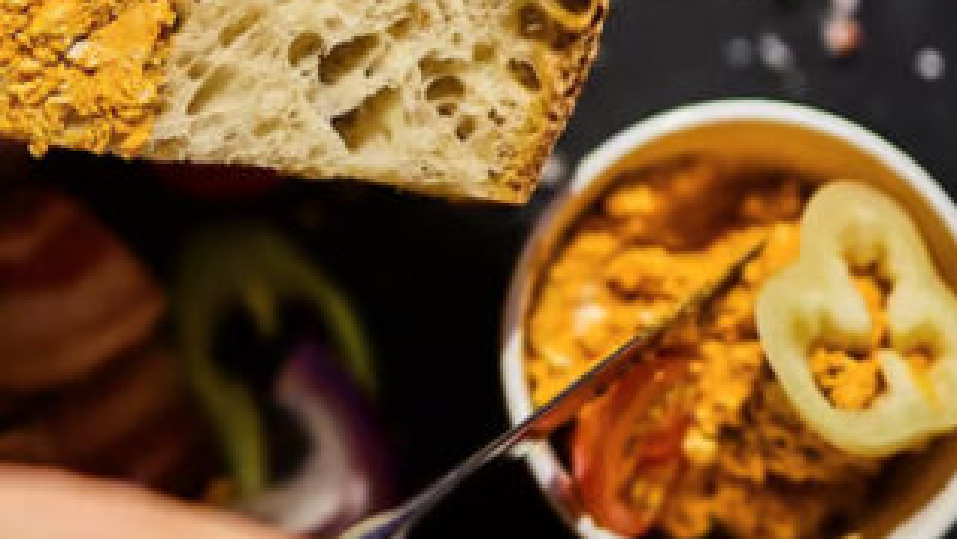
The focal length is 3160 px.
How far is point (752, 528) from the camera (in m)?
0.543
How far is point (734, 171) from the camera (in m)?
0.556
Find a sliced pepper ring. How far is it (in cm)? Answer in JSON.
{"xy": [843, 319], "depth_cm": 53.0}
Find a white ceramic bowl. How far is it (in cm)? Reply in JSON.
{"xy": [810, 162], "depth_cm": 55.1}
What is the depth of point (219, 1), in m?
0.522
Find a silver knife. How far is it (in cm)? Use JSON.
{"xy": [531, 425], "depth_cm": 53.8}
